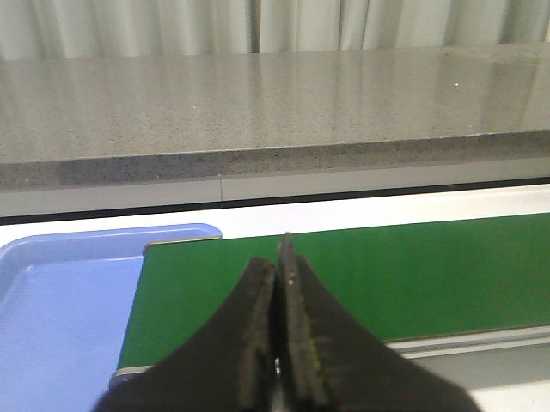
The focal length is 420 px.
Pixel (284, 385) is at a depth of 3.3 in.
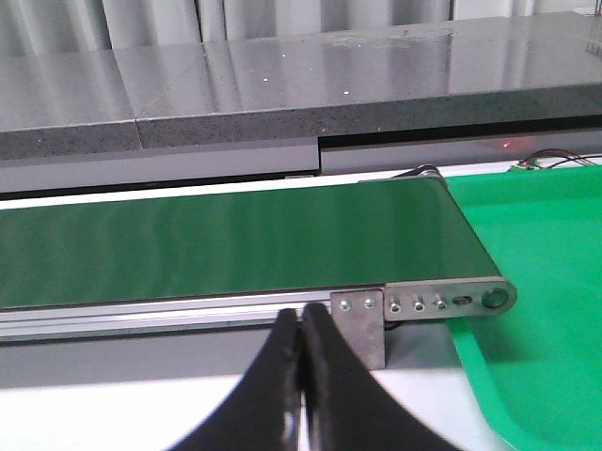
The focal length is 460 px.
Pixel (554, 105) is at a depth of 21.9 in.
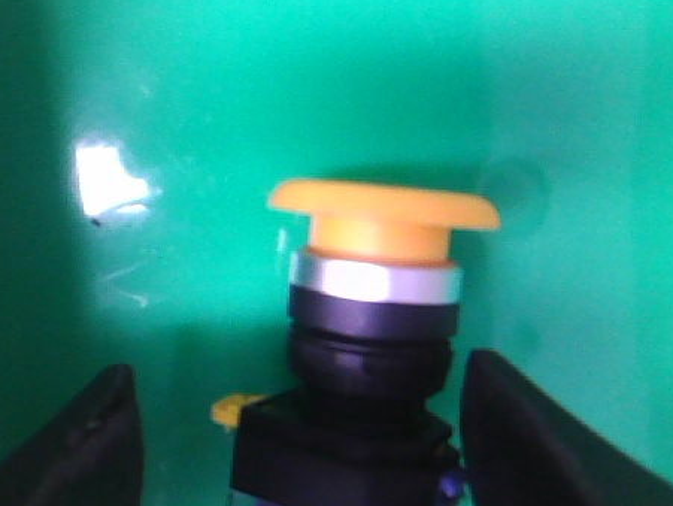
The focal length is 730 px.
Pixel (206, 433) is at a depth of 5.7 in.
